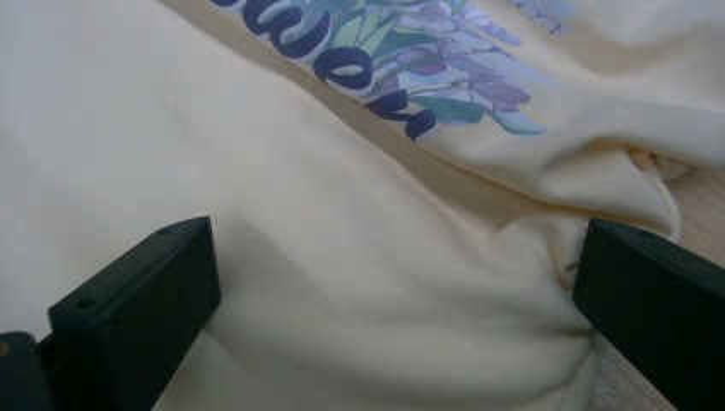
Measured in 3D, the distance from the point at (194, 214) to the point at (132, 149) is 3.3 cm.
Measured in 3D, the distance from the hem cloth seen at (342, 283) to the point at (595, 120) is 7.3 cm.
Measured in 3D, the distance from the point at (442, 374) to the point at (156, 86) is 12.4 cm.
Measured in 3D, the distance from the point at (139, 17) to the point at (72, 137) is 5.6 cm.
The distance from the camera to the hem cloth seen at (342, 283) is 9.2 cm.
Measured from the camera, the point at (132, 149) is 11.2 cm away.
